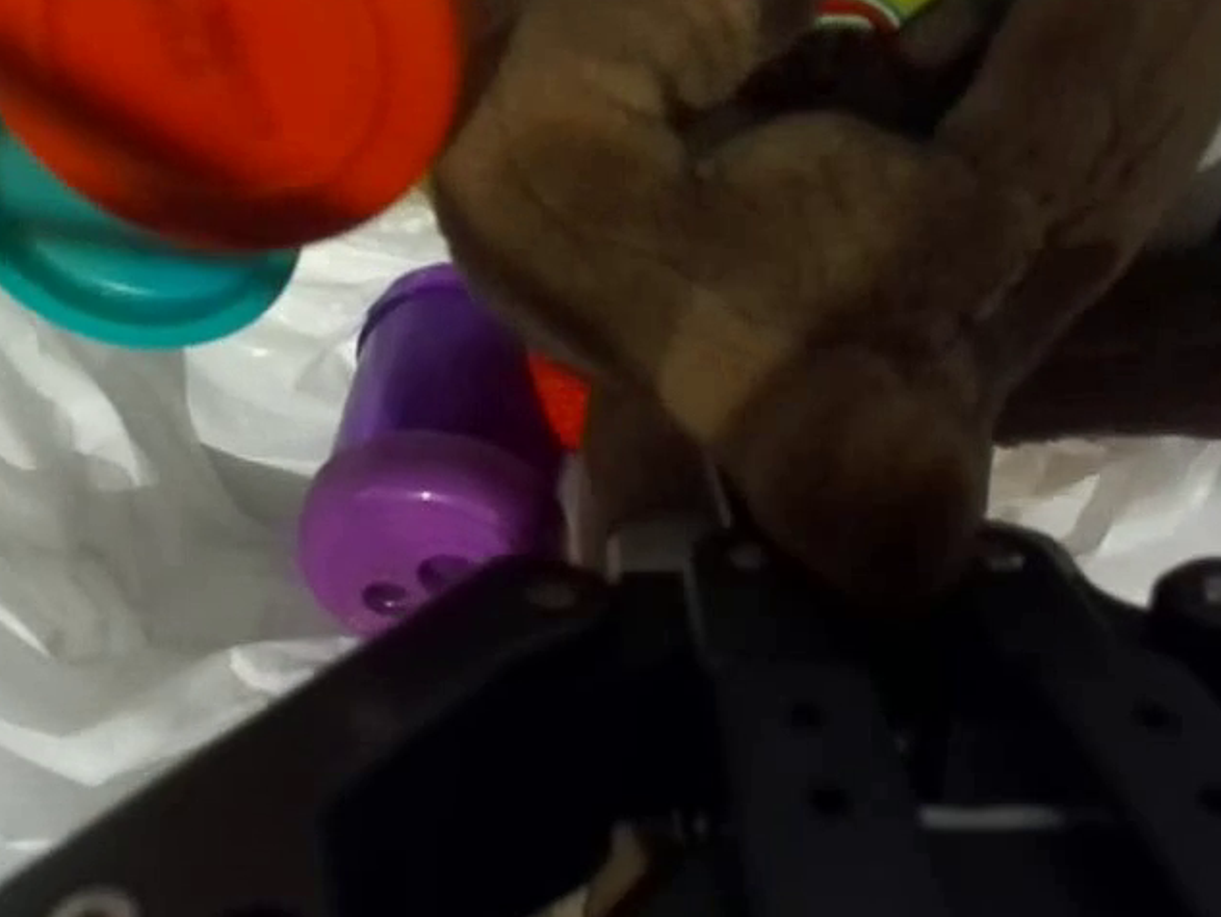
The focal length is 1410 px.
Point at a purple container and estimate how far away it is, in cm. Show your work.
Pixel: (430, 499)
Edge pixels: (310, 492), (532, 388)
Size in the image = √((532 − 310)² + (492 − 388)²) = 245 px
True size ≈ 4.2 cm
Distance from the camera = focal length × true size / size in the image = 1410 × 4.2 / 245 = 24.2 cm
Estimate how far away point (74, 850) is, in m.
0.091
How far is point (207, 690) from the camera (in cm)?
21.6
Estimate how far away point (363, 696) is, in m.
0.106
